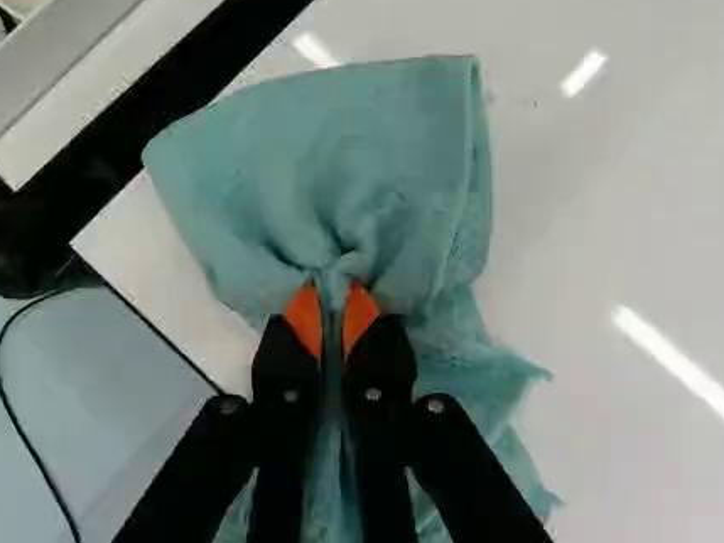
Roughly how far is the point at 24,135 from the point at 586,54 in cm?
37.4

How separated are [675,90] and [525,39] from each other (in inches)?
3.67

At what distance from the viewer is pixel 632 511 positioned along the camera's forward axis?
0.707 ft

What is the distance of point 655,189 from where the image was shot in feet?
0.770

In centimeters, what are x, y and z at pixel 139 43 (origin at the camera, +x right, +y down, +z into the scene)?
(-16.4, -16.8, 26.9)

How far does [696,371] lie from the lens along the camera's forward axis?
8.90 inches

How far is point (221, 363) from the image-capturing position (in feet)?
0.676

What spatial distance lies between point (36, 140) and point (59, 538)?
1.049 meters

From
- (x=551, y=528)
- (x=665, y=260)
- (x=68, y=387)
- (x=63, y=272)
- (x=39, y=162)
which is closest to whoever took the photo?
(x=551, y=528)

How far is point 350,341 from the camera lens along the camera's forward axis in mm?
142

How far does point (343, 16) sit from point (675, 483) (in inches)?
12.05

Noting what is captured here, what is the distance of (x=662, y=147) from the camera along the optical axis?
0.781 feet

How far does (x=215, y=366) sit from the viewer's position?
206 millimetres

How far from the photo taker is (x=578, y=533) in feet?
0.696

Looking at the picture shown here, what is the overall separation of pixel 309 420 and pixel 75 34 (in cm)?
30.2

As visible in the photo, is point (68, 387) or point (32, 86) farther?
point (68, 387)

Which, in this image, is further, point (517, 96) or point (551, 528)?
point (517, 96)

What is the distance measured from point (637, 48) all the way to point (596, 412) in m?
0.212

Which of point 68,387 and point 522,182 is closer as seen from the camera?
point 522,182

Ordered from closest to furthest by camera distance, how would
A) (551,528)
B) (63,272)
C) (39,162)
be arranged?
(551,528) → (39,162) → (63,272)

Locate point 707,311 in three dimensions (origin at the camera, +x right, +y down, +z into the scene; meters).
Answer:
(0.183, 0.020, 0.230)

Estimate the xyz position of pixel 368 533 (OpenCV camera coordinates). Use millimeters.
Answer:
(1, 59, 97)

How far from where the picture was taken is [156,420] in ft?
3.074
